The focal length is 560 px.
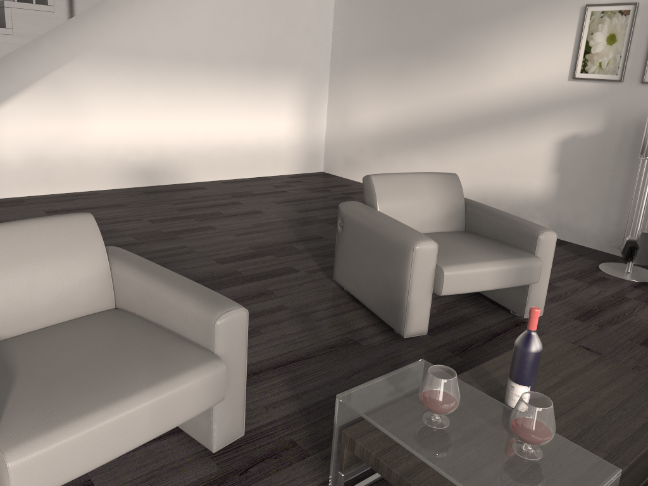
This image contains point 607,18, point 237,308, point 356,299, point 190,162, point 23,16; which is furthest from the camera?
point 190,162

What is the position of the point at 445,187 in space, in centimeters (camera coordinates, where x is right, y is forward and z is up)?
(75, 347, 21)

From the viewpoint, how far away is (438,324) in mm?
3042

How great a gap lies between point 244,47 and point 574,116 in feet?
11.3

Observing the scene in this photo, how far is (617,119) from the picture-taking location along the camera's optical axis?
173 inches

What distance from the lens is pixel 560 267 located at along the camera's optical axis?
414cm

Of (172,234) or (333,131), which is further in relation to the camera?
(333,131)

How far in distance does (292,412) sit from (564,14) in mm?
4046

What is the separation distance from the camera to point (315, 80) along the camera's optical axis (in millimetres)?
6817

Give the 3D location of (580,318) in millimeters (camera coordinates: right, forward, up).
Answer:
(1490, 3256, -565)

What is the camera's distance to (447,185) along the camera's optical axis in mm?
3478

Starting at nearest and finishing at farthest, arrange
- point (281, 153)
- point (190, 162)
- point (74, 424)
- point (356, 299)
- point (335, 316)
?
point (74, 424), point (335, 316), point (356, 299), point (190, 162), point (281, 153)

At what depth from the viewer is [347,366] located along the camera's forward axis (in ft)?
8.37

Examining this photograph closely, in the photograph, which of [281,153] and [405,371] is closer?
[405,371]

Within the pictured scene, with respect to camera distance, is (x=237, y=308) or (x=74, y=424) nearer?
(x=74, y=424)

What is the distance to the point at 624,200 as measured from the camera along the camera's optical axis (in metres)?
4.43

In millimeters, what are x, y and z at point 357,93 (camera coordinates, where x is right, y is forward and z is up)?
(398, 6592, 1504)

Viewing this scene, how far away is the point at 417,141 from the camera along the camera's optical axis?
599 cm

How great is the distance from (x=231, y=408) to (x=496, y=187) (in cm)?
405

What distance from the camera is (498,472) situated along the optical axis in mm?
1415

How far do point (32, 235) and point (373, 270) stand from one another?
1675mm

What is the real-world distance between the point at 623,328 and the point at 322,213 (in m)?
2.73

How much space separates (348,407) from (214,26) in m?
4.99
